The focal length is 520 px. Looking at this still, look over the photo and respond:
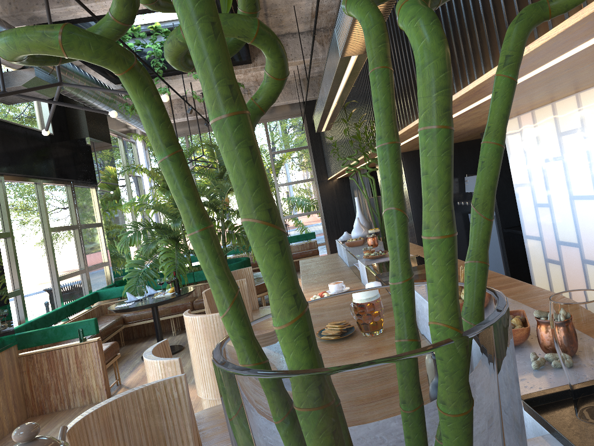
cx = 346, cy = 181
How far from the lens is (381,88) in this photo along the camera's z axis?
1.41ft

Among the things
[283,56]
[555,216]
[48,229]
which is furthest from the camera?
[48,229]

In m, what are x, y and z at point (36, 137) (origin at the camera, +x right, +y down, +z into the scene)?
(-4.27, -0.61, 7.10)

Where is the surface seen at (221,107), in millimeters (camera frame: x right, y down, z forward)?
(-64, -38, 266)

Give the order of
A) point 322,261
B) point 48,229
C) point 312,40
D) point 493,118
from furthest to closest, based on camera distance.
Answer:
point 48,229
point 312,40
point 322,261
point 493,118

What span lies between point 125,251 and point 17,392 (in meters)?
3.27

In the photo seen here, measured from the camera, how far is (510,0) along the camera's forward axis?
2021 millimetres

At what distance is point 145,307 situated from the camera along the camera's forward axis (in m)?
6.32

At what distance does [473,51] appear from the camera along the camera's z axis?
2418 mm

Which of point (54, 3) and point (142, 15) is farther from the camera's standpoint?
point (142, 15)

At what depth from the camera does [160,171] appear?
342 inches

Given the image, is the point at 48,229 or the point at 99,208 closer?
the point at 48,229

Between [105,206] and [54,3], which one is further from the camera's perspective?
[105,206]

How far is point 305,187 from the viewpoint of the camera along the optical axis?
12.8m

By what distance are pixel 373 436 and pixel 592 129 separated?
3.49 meters

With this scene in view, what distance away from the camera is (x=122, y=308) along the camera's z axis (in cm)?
634

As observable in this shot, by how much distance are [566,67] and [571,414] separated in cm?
179

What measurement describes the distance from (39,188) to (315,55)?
15.2 ft

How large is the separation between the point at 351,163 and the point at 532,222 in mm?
3373

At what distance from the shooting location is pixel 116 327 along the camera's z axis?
7300 millimetres

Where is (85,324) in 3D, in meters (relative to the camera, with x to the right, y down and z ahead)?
(-2.69, 1.48, 5.33)

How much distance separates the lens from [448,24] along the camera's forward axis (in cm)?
273

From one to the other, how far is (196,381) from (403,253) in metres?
2.96
